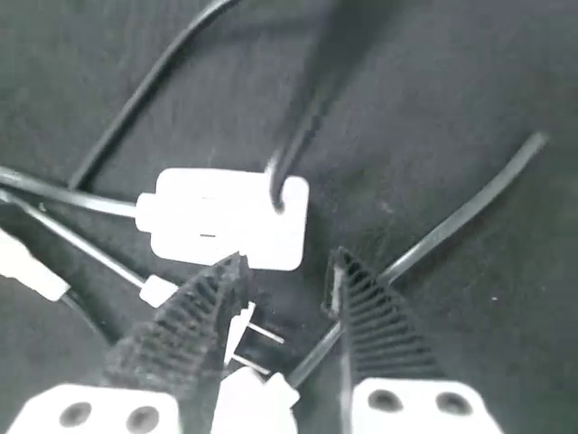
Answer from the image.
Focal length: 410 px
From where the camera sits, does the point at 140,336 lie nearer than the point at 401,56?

Yes

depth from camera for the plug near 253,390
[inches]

6.0 in

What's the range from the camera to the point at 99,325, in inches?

6.0 in

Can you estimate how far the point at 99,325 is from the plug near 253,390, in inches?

2.4 in

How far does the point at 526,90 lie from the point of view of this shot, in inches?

6.0 in

